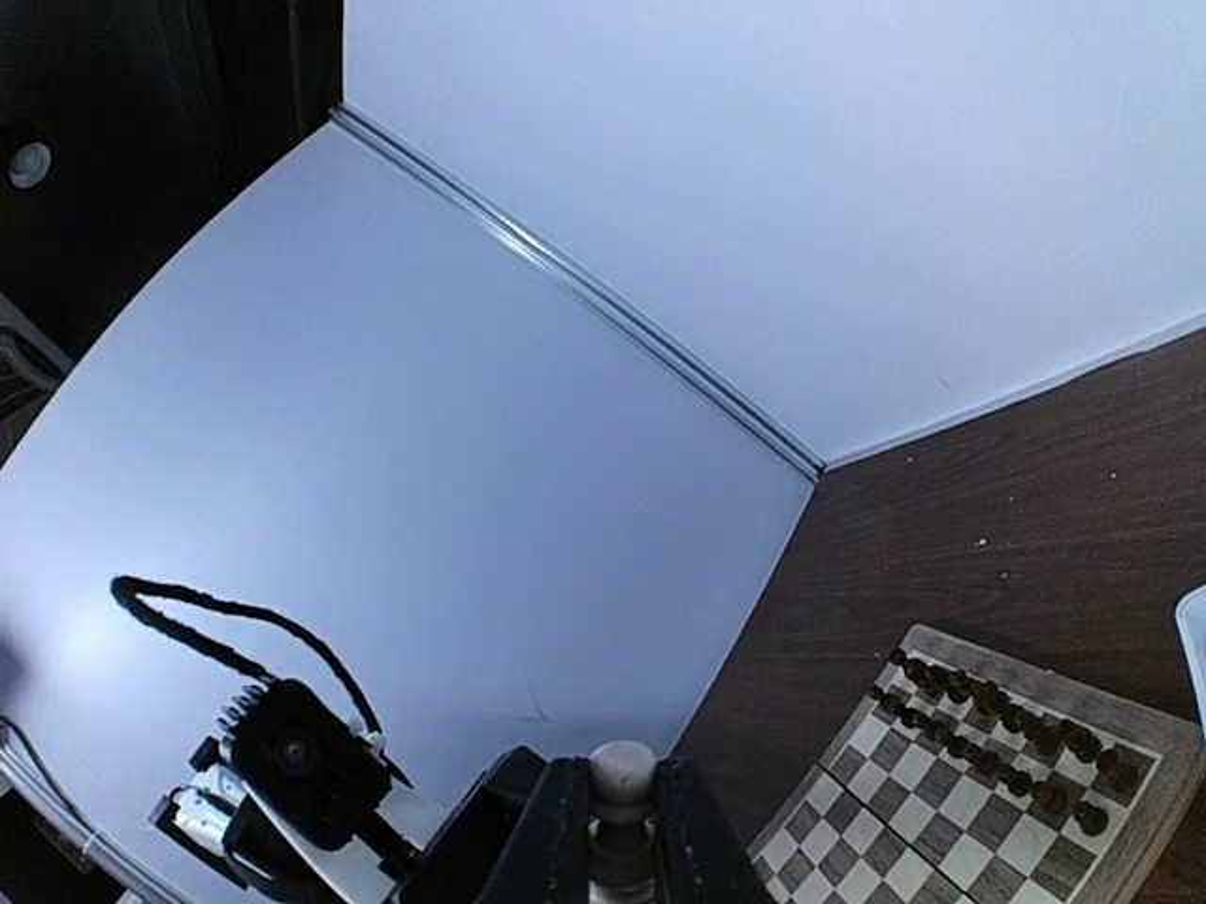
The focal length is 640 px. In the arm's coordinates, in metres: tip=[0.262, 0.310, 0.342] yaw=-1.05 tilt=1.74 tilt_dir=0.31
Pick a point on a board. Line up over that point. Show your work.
Board: pixel (894, 820)
Going straight down, the gripper lands: below the picture
Error right in the picture ≈ -0.073 m
Error up in the picture ≈ 0.236 m
Picture right, in the arm's axes = (cos(yaw), sin(yaw)) = (cos(-1.05), sin(-1.05)) = (0.498, -0.867)
Picture up, in the arm's axes = (-sin(yaw), cos(yaw)) = (0.867, 0.498)
Move = error right × picture right + error up × picture up = -0.073 × (0.498, -0.867) + 0.236 × (0.867, 0.498) = (0.168, 0.181) m
New position = tip + move = (0.262, 0.310) + (0.168, 0.181) = (0.430, 0.491) m
Length of the move = √(0.168² + 0.181²) = 0.247 m
Lined up to begin with (within 0.02 m)? 0.247 ≥ 0.02, so no
